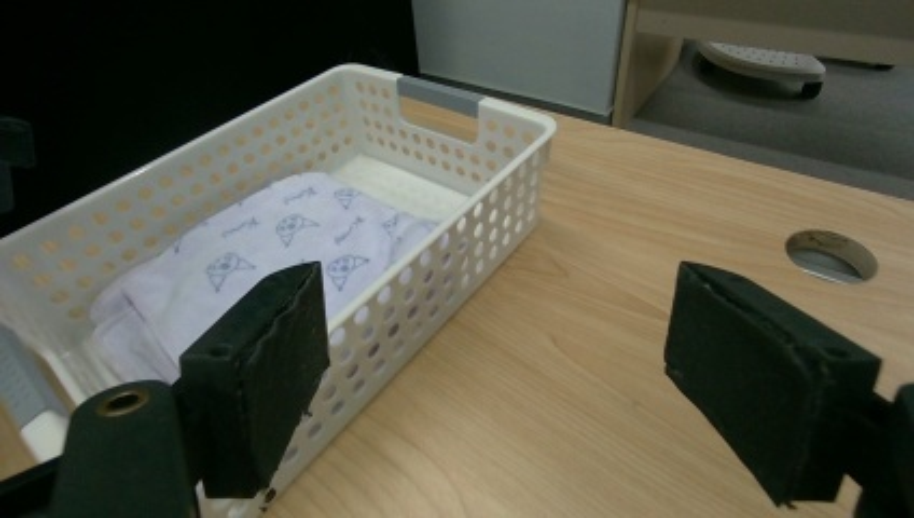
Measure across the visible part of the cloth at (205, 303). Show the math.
Physical span ≈ 19.9 cm
Opposite edges: (104, 360), (381, 206)
Apparent span = sqrt((381 - 104)^2 + (360 - 206)^2) = 317 px
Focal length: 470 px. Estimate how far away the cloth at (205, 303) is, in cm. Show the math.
Depth = focal length * physical span / apparent span = 470 * 19.9 / 317 = 29.5 cm
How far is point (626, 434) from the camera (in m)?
0.23
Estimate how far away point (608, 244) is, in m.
0.33
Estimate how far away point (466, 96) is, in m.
0.33
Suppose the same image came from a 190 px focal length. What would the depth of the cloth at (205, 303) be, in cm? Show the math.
Depth = focal length * physical span / apparent span = 190 * 19.9 / 317 = 11.9 cm
